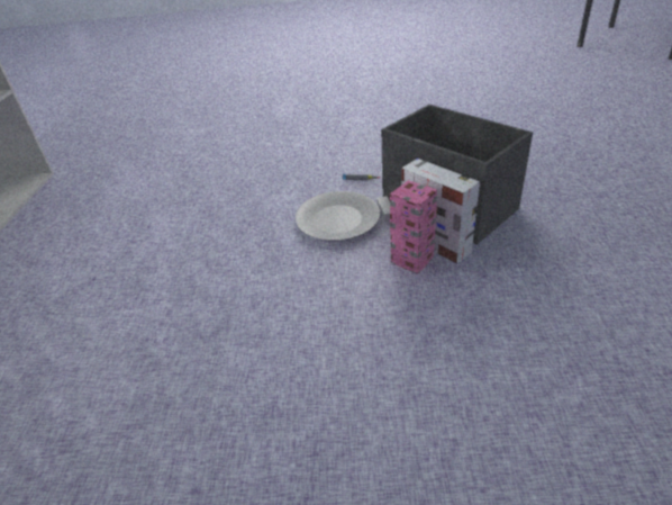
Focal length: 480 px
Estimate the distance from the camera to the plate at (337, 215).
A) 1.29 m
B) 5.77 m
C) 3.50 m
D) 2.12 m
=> A
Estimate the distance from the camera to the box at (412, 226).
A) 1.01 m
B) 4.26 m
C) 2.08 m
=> A
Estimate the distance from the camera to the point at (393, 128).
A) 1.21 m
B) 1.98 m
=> A
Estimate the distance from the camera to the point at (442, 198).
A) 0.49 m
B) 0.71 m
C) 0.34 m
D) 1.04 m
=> D
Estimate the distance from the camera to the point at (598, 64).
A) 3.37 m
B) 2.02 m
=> B
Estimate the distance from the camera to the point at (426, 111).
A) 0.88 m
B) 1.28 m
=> B
